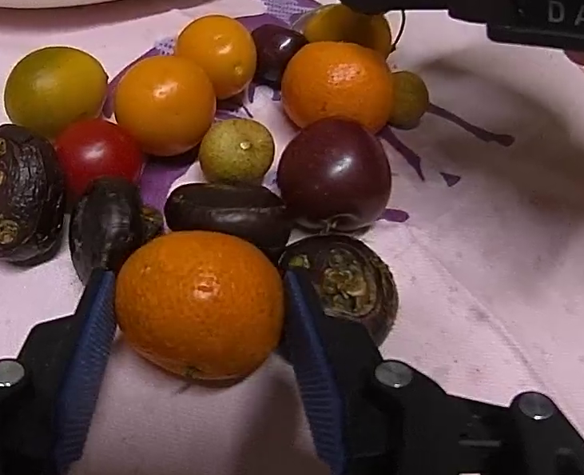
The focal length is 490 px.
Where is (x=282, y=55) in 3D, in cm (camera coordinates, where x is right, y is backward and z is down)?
(-0.3, -20.1, -7.7)

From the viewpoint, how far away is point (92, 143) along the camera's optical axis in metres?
0.149

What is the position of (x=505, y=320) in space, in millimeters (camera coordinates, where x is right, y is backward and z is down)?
(78, -166, 32)

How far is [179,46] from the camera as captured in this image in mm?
182

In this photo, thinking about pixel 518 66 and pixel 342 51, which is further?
pixel 518 66

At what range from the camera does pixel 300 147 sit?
0.159 meters

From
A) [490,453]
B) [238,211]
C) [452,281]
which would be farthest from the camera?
[452,281]

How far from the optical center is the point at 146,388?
0.133 metres

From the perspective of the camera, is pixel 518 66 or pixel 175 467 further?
pixel 518 66

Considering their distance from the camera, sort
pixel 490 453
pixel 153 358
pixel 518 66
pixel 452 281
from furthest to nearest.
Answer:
pixel 518 66 > pixel 452 281 > pixel 153 358 > pixel 490 453

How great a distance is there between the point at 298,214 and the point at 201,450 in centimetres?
7.9

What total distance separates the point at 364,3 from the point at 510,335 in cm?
12.8

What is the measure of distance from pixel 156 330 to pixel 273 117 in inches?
4.77

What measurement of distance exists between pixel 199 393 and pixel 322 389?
6.0cm

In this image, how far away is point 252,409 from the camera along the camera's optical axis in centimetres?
13.7

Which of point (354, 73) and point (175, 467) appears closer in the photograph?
point (175, 467)

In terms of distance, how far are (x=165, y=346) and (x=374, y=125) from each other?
11.3 centimetres

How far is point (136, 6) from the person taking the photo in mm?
227

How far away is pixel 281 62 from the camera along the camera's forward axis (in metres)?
0.202

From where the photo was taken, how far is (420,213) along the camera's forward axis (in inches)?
7.41

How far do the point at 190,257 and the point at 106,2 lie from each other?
185mm

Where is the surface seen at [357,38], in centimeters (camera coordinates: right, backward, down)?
(3.0, -19.3, -8.1)

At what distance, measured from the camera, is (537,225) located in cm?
19.5
